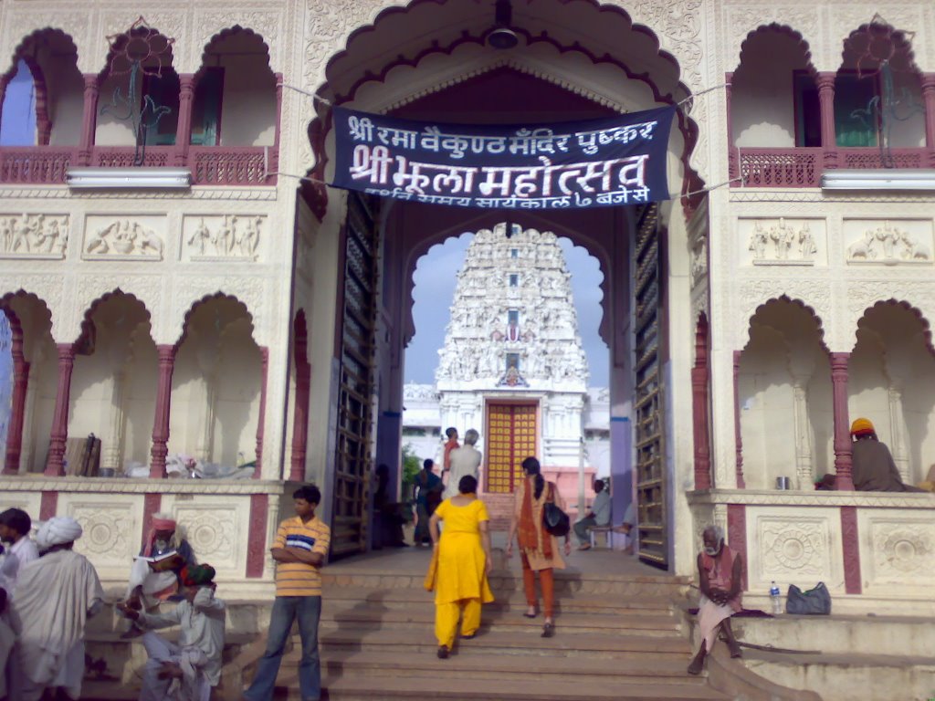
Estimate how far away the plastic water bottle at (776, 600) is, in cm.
815.6
